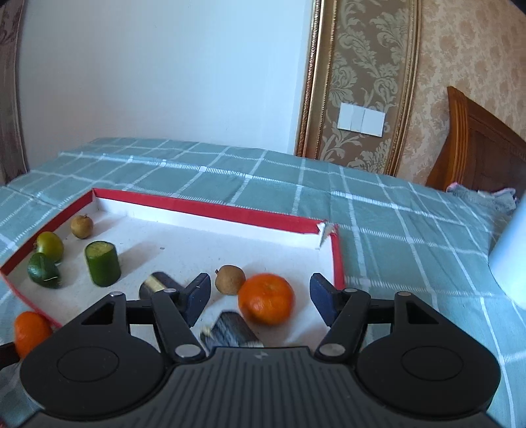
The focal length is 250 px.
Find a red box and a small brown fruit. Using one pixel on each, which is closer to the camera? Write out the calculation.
Red box: at (210, 210), depth ≈ 27.3 cm
Small brown fruit: at (230, 280), depth ≈ 20.0 cm
Compare the depths: 20.0 < 27.3
Closer to the camera: small brown fruit
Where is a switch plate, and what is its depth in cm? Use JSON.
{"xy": [359, 118], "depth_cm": 71.8}
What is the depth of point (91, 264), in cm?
18.0
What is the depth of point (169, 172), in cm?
42.4
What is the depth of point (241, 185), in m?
0.40
